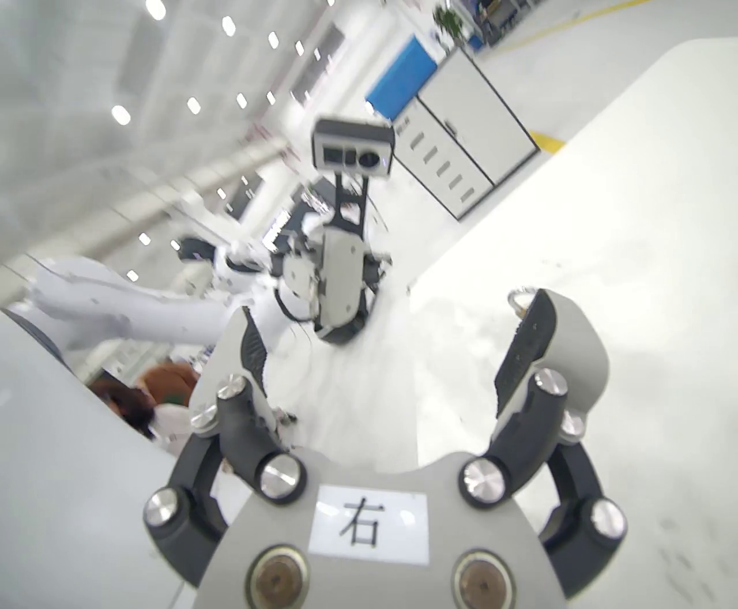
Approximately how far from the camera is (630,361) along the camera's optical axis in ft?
0.686

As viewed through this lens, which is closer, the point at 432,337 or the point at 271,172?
the point at 432,337

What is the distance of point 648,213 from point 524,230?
154 mm

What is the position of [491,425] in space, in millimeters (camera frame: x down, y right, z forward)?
(136, 116, 276)

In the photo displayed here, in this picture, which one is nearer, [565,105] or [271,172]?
[565,105]

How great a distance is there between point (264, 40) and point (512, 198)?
233.41 inches

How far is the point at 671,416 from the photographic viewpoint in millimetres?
170

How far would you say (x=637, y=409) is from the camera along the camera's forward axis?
188mm

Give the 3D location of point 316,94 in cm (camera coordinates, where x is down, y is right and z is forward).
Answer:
(-388.4, -117.8, 533.3)

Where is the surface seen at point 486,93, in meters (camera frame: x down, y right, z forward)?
(-1.234, 0.686, 1.691)

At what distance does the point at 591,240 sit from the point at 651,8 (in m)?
2.836

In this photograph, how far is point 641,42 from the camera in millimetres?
1538

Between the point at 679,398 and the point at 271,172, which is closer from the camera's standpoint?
the point at 679,398

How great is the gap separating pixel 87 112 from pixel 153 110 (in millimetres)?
909

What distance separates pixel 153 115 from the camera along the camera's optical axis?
347.2 cm

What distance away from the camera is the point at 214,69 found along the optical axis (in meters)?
3.868

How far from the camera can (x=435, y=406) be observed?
357 mm

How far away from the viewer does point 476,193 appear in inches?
79.50

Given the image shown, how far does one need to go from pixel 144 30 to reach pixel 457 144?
11.990 feet

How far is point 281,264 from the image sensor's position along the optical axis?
0.706 ft

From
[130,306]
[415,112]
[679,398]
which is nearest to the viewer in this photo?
[679,398]

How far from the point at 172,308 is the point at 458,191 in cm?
198.1

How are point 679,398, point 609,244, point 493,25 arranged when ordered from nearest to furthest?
point 679,398 → point 609,244 → point 493,25
